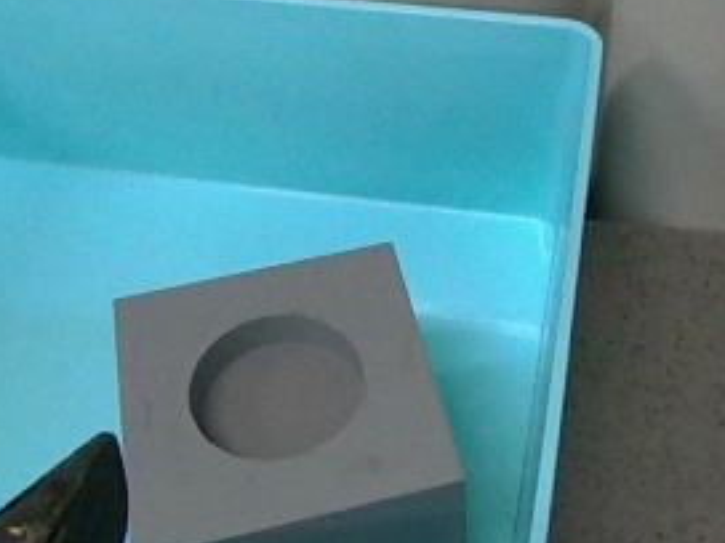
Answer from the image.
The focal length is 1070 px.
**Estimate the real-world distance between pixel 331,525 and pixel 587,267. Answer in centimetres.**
19.6

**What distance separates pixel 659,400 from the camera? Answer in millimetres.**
395

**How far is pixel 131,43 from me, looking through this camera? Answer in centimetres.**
43.5

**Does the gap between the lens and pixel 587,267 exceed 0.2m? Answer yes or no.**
yes

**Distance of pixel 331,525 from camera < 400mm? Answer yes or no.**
yes

